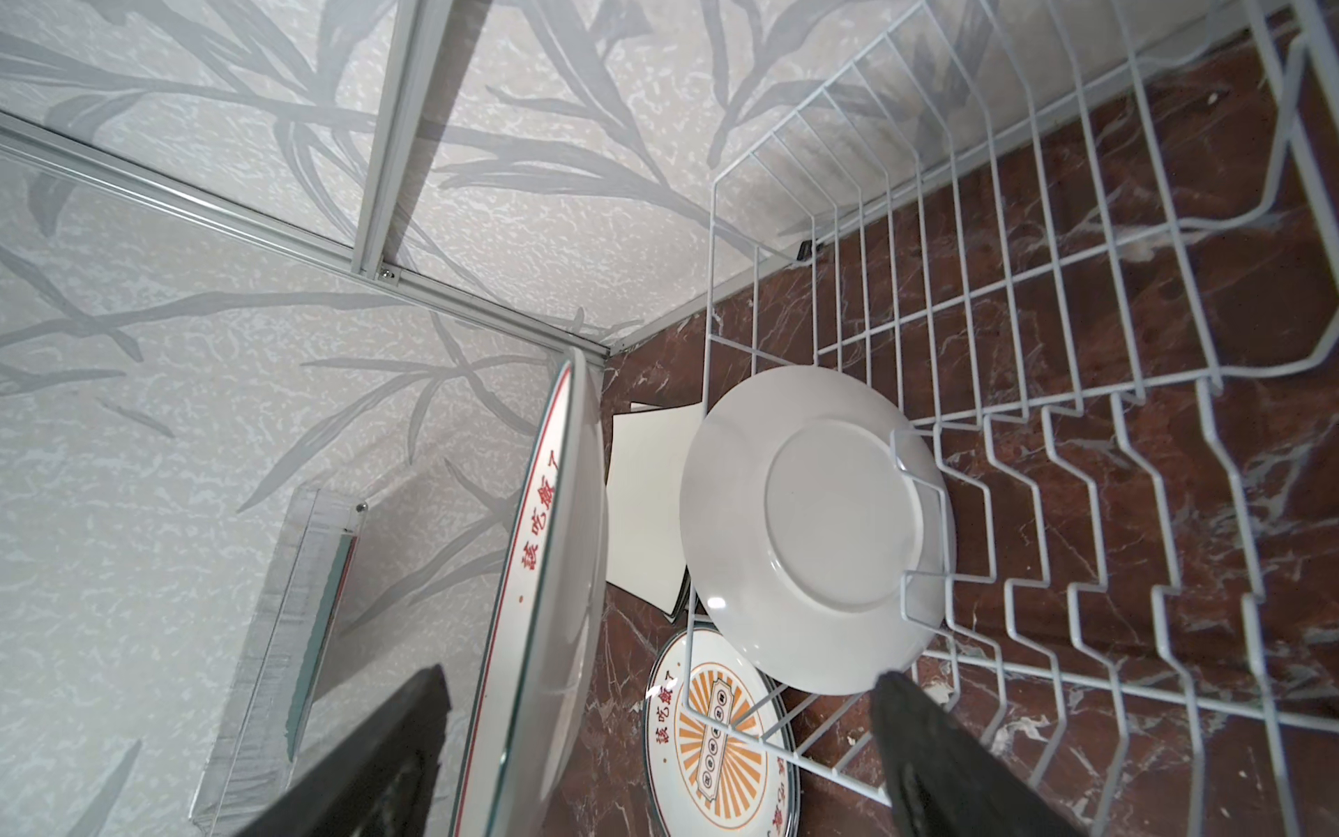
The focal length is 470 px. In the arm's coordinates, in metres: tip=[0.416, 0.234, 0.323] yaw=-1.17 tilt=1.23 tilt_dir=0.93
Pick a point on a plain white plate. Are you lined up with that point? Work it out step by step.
Plain white plate: at (811, 529)
Spot straight below the gripper: (1099, 684)
Error right in the picture ≈ -0.084 m
Error up in the picture ≈ 0.079 m
Picture right, in the arm's axes = (cos(yaw), sin(yaw)) = (cos(-1.17), sin(-1.17)) = (0.390, -0.921)
Picture up, in the arm's axes = (-sin(yaw), cos(yaw)) = (0.921, 0.390)
Move = error right · picture right + error up · picture up = -0.084 · (0.390, -0.921) + 0.079 · (0.921, 0.390) = (0.040, 0.108) m
New position = tip + move = (0.416, 0.234) + (0.040, 0.108) = (0.456, 0.342) m
Length of the move = √(0.040² + 0.108²) = 0.115 m
Lined up (within 0.02 m)? 0.115 ≥ 0.02, so no
